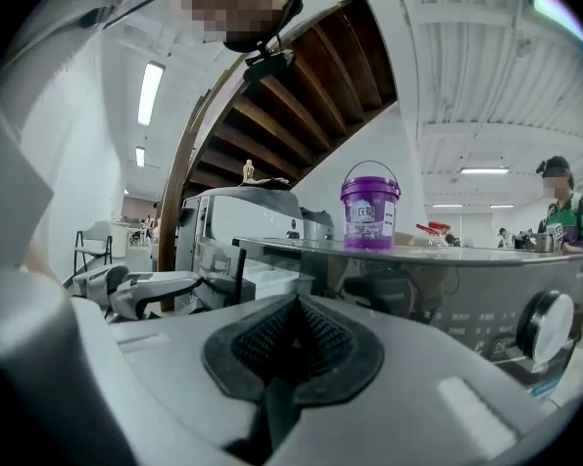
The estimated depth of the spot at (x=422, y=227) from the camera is 57 cm.
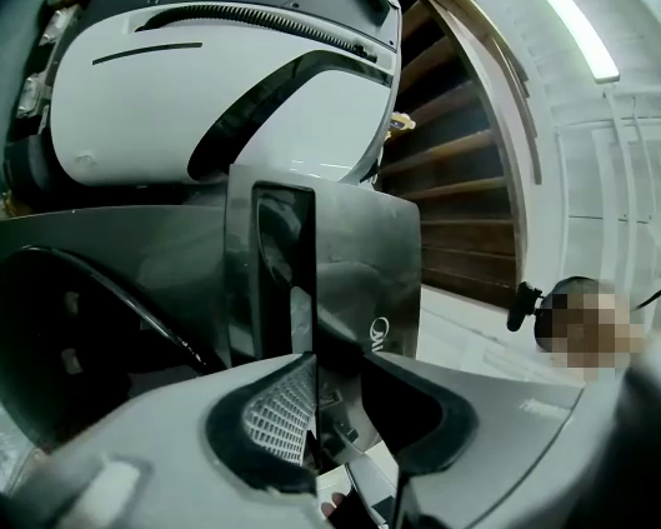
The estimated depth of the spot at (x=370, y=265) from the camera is 11 cm.
